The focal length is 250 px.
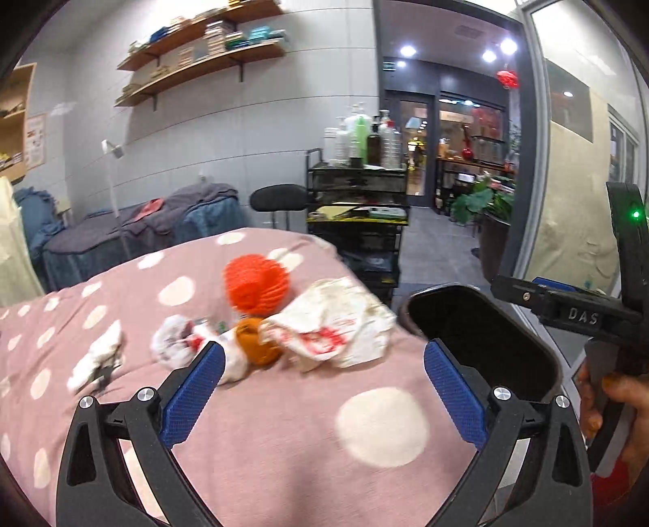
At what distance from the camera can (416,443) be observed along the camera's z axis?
142mm

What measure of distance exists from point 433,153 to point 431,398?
4.511 meters

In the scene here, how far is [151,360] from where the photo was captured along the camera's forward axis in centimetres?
23.7

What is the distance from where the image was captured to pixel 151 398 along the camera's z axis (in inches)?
2.34

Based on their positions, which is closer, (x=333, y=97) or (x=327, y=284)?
(x=327, y=284)

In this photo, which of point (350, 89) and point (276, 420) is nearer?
point (276, 420)

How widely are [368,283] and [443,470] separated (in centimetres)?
76.0

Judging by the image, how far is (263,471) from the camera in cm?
12.7

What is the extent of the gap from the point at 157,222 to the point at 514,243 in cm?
194.8

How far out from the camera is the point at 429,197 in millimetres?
4096

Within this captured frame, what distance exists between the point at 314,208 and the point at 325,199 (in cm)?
9.2

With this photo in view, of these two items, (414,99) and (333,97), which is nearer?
(333,97)

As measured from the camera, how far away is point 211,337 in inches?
10.27

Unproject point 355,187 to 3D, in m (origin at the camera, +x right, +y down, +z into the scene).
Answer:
(0.103, -0.287, 0.812)

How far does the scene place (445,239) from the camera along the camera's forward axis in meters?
2.801

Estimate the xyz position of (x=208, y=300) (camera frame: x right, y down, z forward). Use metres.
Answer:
(-0.184, 0.044, 0.360)

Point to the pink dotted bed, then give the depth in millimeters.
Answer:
[259, 442], 148 millimeters

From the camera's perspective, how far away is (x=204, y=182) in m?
1.346
